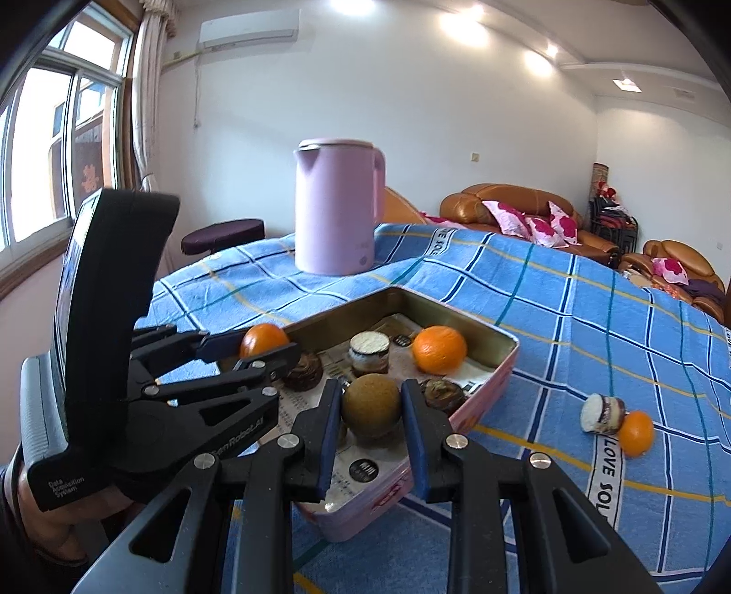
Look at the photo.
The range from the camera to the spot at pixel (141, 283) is 6 cm.
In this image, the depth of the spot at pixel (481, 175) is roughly 243 cm.
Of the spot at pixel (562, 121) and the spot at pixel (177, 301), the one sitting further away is the spot at pixel (562, 121).
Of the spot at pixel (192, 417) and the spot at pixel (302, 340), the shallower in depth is the spot at pixel (192, 417).
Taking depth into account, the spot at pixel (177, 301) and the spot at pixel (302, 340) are 23 cm apart.
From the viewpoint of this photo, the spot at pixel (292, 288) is 40 cm away.
